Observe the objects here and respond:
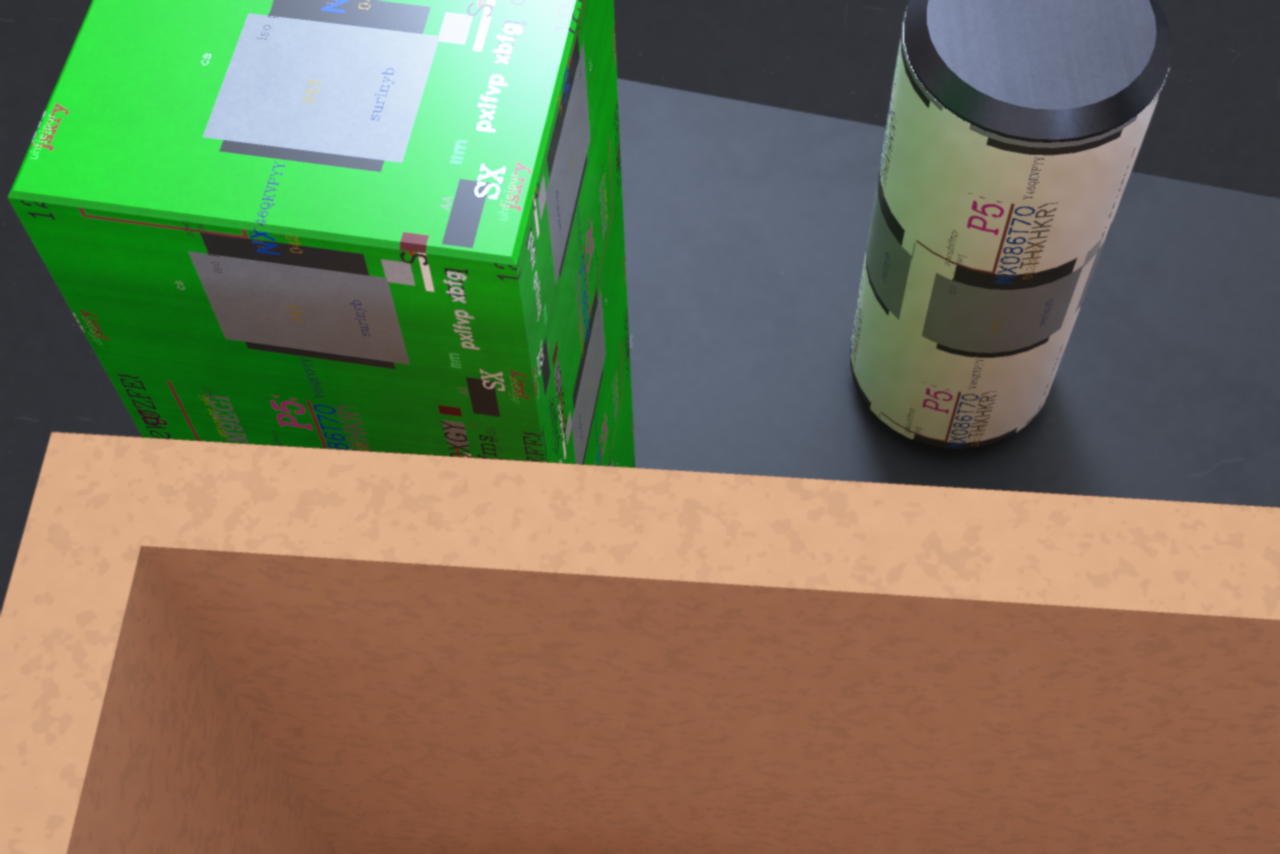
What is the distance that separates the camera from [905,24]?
13.65 inches

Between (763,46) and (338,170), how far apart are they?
149.1cm

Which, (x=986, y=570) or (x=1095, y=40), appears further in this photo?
(x=1095, y=40)

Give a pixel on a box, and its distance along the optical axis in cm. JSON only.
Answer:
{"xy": [346, 223], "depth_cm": 23.0}

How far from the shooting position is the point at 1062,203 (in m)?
0.351

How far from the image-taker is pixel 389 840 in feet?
0.971

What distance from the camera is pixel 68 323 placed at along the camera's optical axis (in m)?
1.538

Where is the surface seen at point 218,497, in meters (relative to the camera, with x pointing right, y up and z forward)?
(-0.048, -0.008, 0.197)

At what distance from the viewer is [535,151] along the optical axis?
9.27 inches

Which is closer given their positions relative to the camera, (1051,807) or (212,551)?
(212,551)

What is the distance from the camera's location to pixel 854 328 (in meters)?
0.443

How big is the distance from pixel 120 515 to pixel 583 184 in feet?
0.345

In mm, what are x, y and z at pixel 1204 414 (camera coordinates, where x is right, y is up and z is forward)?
(147, 3, 451)

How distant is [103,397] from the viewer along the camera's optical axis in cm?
150.0

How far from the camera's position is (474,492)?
197mm

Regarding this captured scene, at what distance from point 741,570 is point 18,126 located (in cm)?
160.6

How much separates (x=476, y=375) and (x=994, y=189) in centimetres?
13.9

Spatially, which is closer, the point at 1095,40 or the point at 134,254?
the point at 134,254
